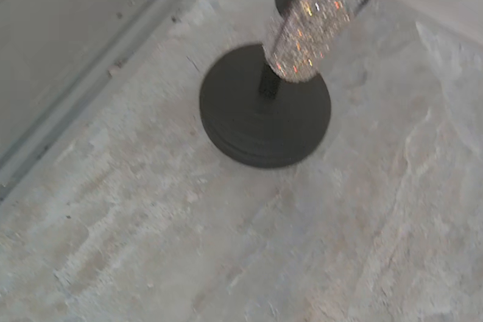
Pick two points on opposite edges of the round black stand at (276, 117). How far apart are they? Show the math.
True span ~ 10.9 cm
Opposite edges: (203, 78), (321, 142)
Apparent span = sqrt((321 - 203)**2 + (142 - 78)**2) = 134 px
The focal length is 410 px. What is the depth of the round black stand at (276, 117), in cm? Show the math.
Depth = focal length * true span / apparent span = 410 * 10.9 / 134 = 33.4 cm
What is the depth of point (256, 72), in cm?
33.8
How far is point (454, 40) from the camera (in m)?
0.410
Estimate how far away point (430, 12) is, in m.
0.423
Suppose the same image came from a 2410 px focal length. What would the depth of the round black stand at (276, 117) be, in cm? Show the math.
Depth = focal length * true span / apparent span = 2410 * 10.9 / 134 = 196.0 cm
